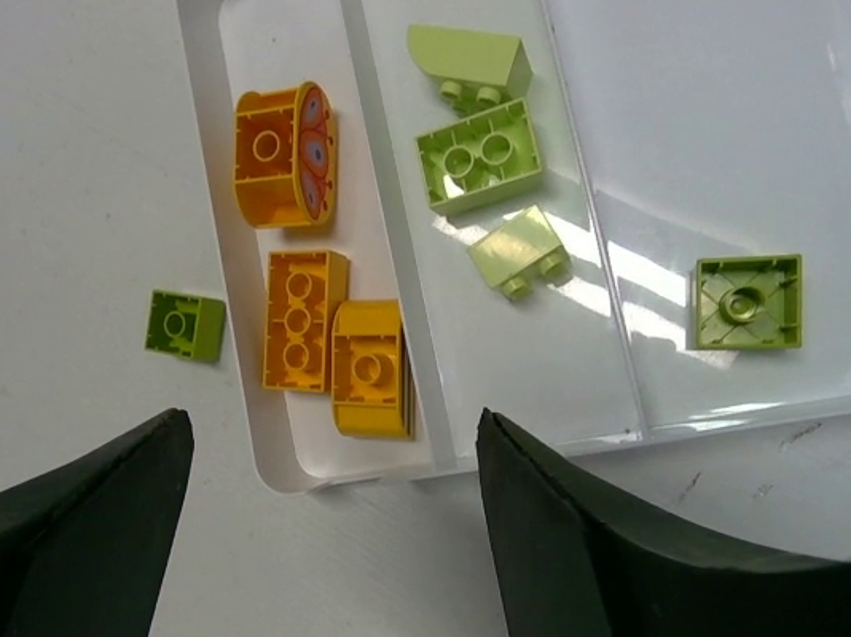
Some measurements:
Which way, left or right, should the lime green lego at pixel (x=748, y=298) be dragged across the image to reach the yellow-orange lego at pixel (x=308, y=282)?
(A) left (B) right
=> (A)
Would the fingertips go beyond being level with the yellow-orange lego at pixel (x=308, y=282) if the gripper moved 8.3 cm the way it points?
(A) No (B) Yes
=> (A)
